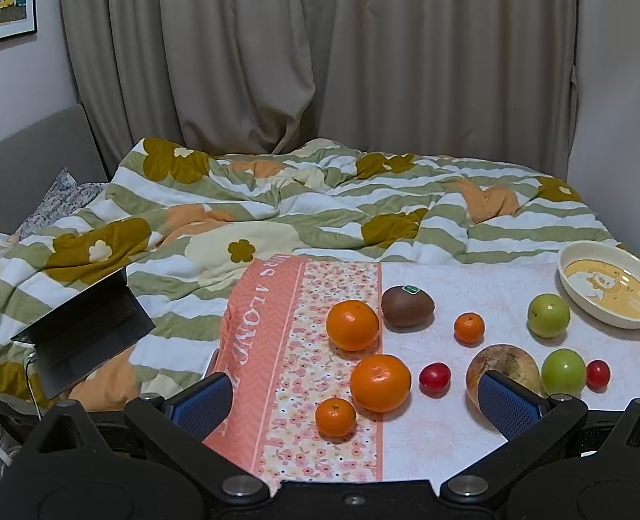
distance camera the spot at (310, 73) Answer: 1.33 m.
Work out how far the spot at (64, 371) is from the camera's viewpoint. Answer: 0.67 m.
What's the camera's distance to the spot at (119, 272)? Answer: 0.71 m.
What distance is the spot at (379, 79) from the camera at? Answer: 1.44 m.
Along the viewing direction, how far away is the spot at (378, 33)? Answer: 1.32 m.
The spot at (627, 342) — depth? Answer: 0.37 m.
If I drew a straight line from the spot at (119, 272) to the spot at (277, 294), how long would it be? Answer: 0.41 m.
